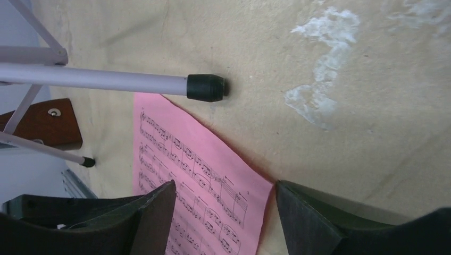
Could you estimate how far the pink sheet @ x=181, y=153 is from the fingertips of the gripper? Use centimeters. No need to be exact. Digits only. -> 10
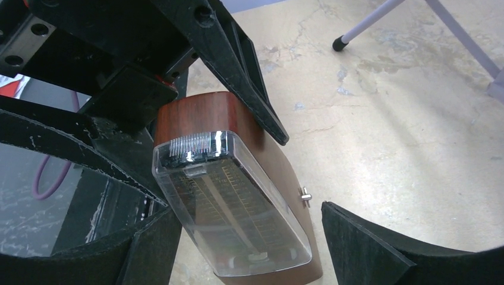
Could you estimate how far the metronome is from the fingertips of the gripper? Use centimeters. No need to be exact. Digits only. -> 5
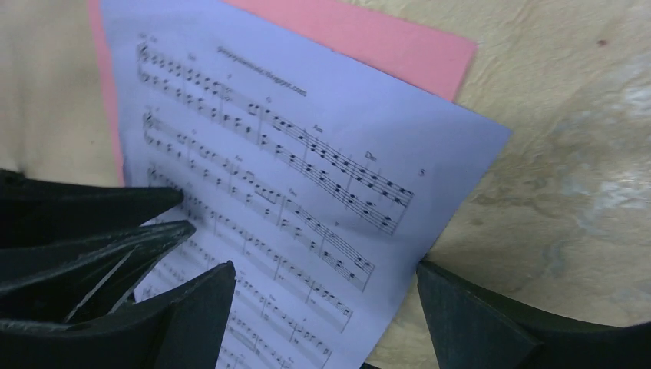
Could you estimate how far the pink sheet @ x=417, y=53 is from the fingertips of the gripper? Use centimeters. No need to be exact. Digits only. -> 9
